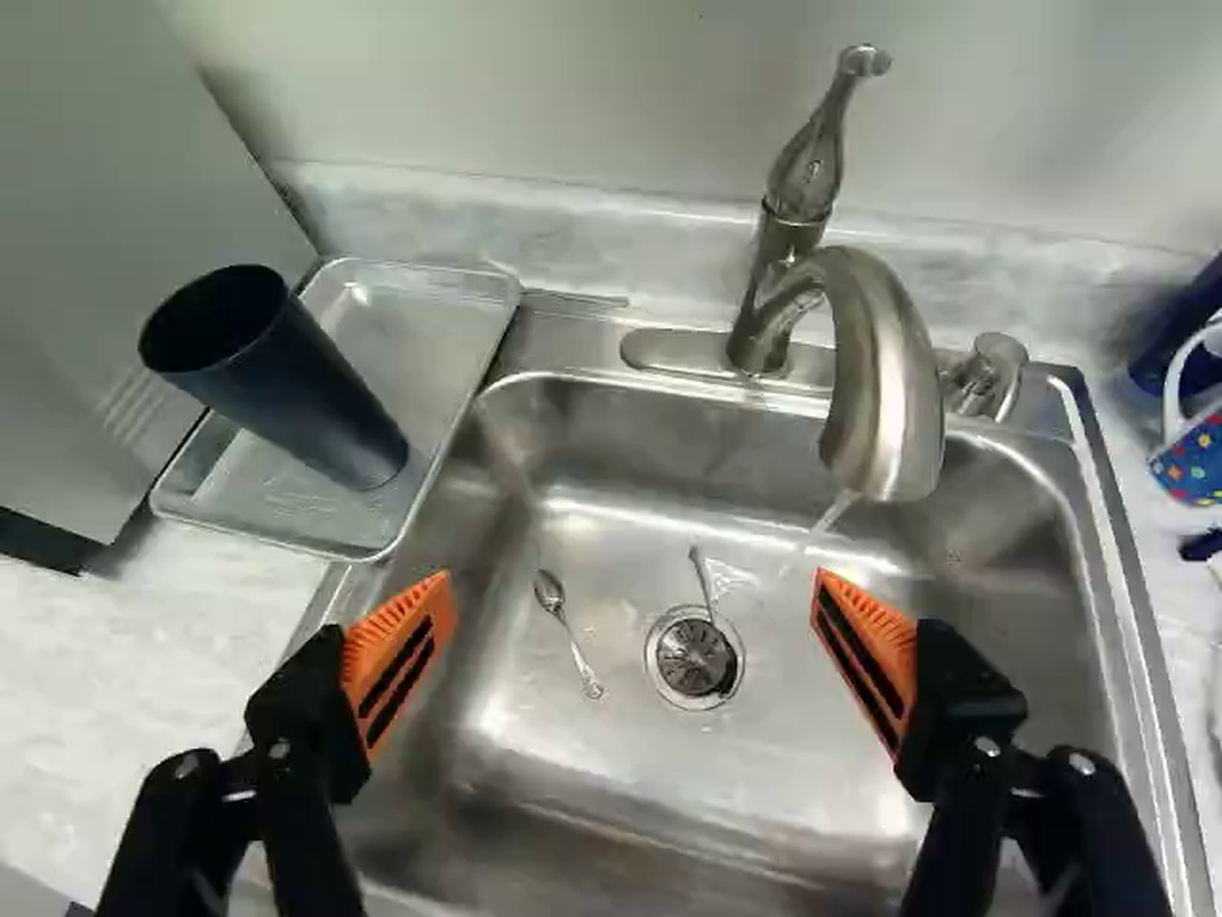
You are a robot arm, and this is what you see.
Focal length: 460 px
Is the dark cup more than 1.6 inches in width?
Yep

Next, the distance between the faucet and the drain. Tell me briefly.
approx 16.4 inches

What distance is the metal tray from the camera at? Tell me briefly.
Somewhere near 17.6 inches.

